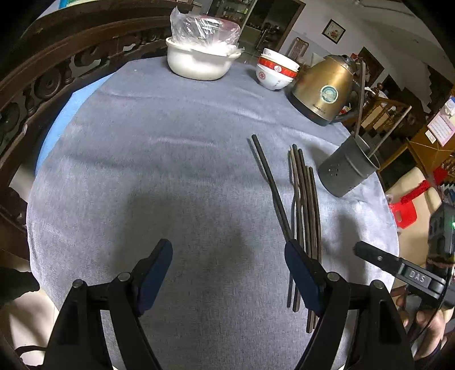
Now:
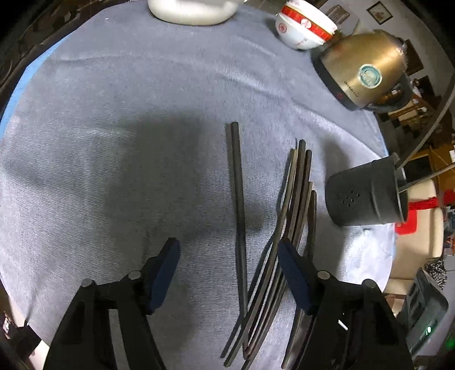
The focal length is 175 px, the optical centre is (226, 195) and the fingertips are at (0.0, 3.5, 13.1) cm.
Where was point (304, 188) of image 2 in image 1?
[304, 169]
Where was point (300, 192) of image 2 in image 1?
[302, 171]
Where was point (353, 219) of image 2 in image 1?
[343, 185]
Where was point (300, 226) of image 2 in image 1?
[309, 189]
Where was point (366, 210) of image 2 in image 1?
[350, 173]
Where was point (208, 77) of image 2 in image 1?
[225, 113]
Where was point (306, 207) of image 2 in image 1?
[308, 179]
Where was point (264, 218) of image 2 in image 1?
[285, 187]
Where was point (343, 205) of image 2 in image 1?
[333, 176]
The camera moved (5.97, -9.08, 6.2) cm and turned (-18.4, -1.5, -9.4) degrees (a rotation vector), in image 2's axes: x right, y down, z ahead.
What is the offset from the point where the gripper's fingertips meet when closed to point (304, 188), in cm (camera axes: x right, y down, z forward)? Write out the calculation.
Match in image 1: (304, 169)
Lens distortion: small
With the camera's turn undone = (304, 169) rotated by (18.4, 1.5, 9.4) degrees = (326, 122)
Parallax in y = 122 - 188 = -66 px
Pixels from centre = 122 - 195 = -73 px
Depth = (focal length × move down - pixels from centre × move ahead) / parallax = (175 × (-9.08) - (-73) × 6.2) / (-66) = (-1589 - (-452.6)) / (-66) = -1136.4 / (-66) = 17.2 cm
Right of the camera ≈ 8.3 cm
Down from the camera ≈ -0.7 cm
Offset = (right, down, depth) - fingertips = (8.3, -0.7, 17.2) - (0.0, 3.5, 13.1) = (8.3, -4.2, 4.1) cm
Between the fingers? no
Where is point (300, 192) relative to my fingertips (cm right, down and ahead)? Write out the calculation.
Match in image 1: (302, 171)
Lens distortion: small
With the camera's turn undone = (302, 171) rotated by (18.4, 1.5, 9.4) degrees = (323, 124)
Parallax in y = 124 - 192 = -68 px
Pixels from centre = 124 - 195 = -71 px
Depth = (focal length × move down - pixels from centre × move ahead) / parallax = (175 × (-9.08) - (-71) × 6.2) / (-68) = (-1589 - (-440.2)) / (-68) = -1148.8 / (-68) = 16.9 cm
Right of the camera ≈ 7.6 cm
Down from the camera ≈ -0.3 cm
Offset = (right, down, depth) - fingertips = (7.6, -0.3, 16.9) - (0.0, 3.5, 13.1) = (7.6, -3.8, 3.8) cm
Between the fingers? no
